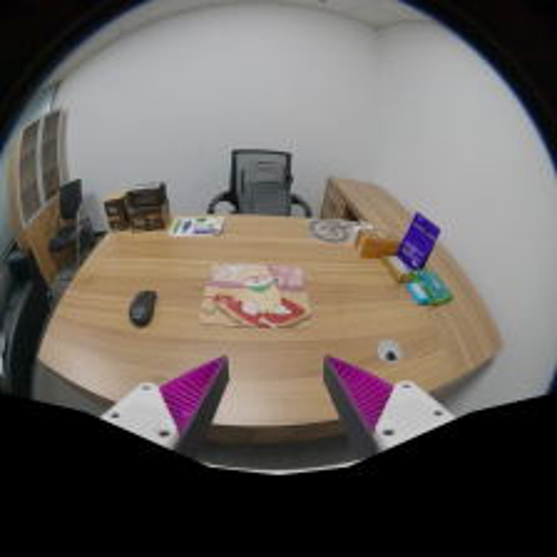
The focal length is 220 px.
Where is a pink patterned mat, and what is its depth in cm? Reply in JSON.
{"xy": [257, 302], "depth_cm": 51.6}
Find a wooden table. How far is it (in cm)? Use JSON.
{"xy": [175, 349], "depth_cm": 39.5}
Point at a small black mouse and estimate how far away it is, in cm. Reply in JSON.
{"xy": [142, 307], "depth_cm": 42.3}
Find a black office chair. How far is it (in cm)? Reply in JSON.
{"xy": [259, 182], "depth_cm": 129.5}
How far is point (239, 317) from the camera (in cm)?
47.8
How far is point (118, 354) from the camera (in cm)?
35.1
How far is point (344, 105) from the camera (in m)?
1.321
